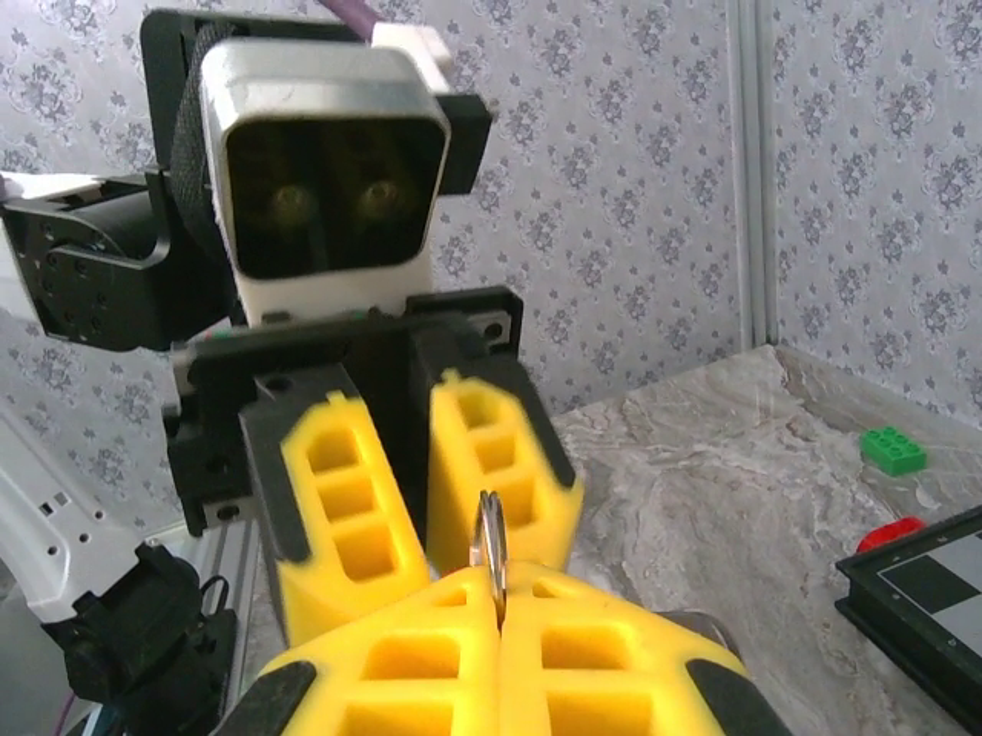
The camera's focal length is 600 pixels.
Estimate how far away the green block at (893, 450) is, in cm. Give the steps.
Actual size ≈ 3.9 cm
Opposite edges: (881, 468), (904, 435)
Size in the image = √((904 − 881)² + (468 − 435)²) = 40 px
Distance = focal length × actual size / size in the image = 600 × 3.9 / 40 = 58.5 cm
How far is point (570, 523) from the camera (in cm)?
12.7
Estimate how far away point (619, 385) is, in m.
0.861
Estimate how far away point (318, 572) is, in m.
0.106
